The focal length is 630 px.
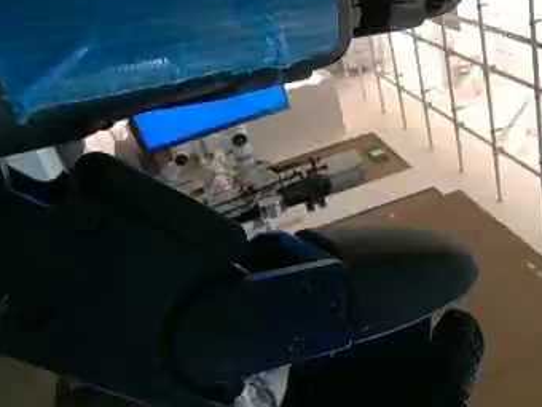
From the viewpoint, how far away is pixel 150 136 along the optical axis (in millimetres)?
1289

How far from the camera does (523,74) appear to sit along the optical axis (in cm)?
350.5

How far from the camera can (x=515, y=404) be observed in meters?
2.287

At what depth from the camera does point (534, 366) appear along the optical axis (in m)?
2.426

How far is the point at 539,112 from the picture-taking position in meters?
3.430

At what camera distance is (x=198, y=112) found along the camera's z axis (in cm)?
132.8

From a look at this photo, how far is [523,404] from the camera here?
7.479ft
